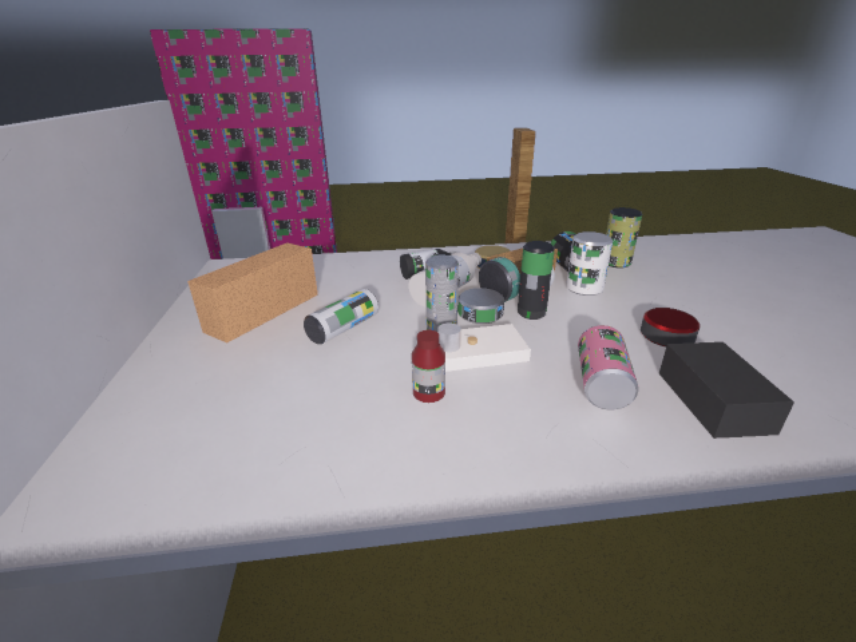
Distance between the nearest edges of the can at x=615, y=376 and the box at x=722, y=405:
5.2 cm
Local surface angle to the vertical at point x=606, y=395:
0°
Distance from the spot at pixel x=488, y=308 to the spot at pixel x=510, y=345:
10.9 cm
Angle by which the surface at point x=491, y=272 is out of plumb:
1°
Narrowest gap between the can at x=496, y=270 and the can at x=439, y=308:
12.2 cm
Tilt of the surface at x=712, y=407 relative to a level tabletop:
90°
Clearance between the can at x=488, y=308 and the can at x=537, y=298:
2.6 cm
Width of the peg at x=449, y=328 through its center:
3.6 cm
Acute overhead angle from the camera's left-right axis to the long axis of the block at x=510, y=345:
11°
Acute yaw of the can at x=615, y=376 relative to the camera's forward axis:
12°
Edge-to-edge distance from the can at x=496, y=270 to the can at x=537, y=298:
1.1 cm
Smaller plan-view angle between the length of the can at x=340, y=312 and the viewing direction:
38°
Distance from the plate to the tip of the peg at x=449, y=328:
3.1 cm
